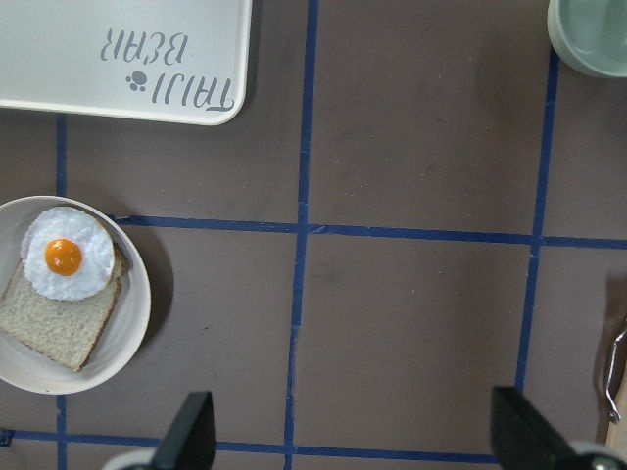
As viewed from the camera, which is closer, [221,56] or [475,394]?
[221,56]

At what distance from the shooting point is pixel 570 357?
47.0 centimetres

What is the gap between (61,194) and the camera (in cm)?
45.4

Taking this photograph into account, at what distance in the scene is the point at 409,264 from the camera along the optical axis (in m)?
0.459

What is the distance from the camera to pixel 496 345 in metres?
0.468

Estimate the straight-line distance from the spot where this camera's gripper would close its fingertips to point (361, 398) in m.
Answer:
0.335

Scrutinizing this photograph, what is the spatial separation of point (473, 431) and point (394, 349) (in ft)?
0.407

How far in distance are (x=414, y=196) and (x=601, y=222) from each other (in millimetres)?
189

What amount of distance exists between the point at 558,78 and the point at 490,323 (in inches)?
9.84

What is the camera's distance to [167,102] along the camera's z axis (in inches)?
17.30

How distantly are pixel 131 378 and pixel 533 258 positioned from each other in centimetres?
43.1

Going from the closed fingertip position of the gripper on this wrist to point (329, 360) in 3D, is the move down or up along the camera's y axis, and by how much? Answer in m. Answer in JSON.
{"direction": "down", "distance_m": 0.071}

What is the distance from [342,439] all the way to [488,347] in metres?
0.180

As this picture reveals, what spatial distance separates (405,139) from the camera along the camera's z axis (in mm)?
445

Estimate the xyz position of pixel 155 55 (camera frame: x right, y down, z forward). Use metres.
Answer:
(-0.153, -0.174, 0.435)

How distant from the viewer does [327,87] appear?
0.440 meters

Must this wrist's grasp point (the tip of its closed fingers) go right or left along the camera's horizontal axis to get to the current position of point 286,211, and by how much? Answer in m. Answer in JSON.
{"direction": "left", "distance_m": 0.040}

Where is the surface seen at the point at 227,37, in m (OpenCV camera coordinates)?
(-0.083, -0.190, 0.433)

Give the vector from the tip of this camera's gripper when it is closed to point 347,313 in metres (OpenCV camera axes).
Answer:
(0.021, 0.021, 0.304)

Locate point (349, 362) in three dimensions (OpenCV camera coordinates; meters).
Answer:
(0.036, 0.131, 0.470)

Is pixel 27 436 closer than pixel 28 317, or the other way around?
pixel 28 317

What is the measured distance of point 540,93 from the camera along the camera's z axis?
0.440m

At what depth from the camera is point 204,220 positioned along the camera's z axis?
0.455 m

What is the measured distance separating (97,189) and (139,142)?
0.064 meters

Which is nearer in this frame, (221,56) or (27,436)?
(221,56)
